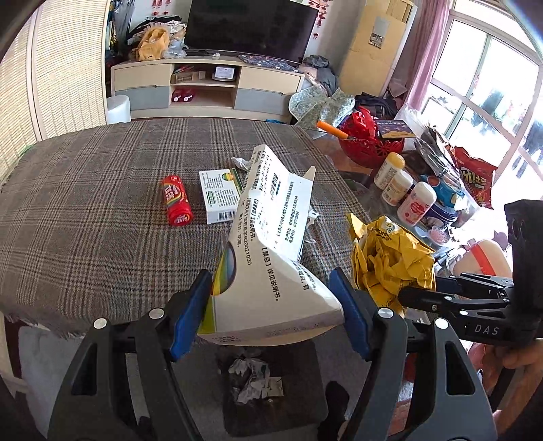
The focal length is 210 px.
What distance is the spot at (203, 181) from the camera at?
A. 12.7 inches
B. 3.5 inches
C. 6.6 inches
A. 12.7 inches
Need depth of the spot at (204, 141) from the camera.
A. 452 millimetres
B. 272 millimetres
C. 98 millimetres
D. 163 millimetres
A. 452 millimetres
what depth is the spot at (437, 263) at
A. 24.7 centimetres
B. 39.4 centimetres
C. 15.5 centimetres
B. 39.4 centimetres
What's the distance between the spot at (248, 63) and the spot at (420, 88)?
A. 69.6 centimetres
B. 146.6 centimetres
B. 146.6 centimetres
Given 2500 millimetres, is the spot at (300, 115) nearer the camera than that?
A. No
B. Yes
B. Yes
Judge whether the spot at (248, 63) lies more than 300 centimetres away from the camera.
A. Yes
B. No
B. No
